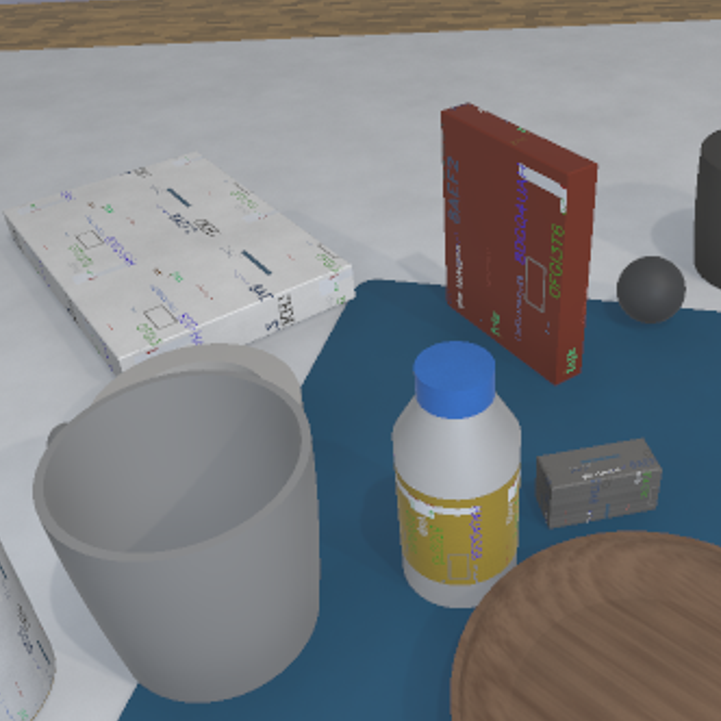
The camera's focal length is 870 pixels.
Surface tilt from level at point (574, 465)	0 deg
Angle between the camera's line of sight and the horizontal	37 deg
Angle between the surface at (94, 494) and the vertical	4 deg
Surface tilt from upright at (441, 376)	89 deg
